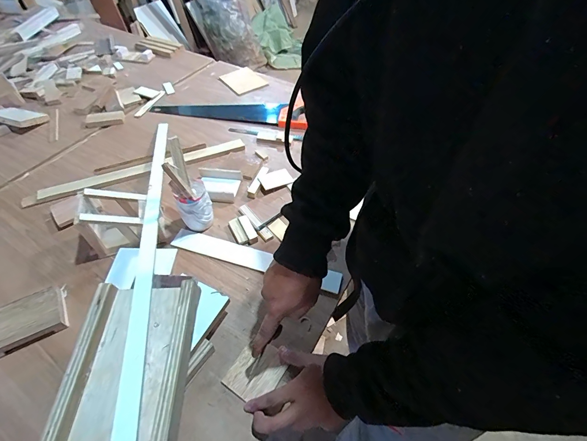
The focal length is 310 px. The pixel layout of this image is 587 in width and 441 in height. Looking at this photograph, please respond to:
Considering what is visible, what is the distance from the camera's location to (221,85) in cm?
102.7

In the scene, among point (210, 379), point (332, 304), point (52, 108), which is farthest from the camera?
point (52, 108)

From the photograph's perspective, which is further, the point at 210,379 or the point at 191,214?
the point at 191,214

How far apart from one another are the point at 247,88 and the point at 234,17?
1.885 metres

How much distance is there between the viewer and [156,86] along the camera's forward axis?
3.317 feet

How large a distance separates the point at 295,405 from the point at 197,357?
159mm

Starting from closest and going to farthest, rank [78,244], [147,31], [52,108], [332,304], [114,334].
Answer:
[114,334]
[332,304]
[78,244]
[52,108]
[147,31]

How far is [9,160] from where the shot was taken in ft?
2.572

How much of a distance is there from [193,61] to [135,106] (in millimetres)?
329

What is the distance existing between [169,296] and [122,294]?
0.226 ft

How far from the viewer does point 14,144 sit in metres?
0.839

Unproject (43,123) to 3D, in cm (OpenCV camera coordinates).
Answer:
(-70.1, -27.1, 87.8)

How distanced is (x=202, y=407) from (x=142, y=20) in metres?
2.702

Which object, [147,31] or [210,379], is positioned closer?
[210,379]

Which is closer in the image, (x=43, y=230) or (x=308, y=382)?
(x=308, y=382)

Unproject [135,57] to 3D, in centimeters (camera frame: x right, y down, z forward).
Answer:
(-57.2, -59.2, 113.8)

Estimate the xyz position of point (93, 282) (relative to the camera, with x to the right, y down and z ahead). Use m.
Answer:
(-0.371, 0.114, 0.582)

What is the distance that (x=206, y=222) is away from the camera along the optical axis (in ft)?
2.083

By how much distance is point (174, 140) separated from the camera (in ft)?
1.820

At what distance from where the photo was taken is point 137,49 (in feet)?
3.803

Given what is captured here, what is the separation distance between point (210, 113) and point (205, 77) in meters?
0.226

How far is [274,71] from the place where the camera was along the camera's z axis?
267.8cm

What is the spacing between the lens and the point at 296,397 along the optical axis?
1.406 feet
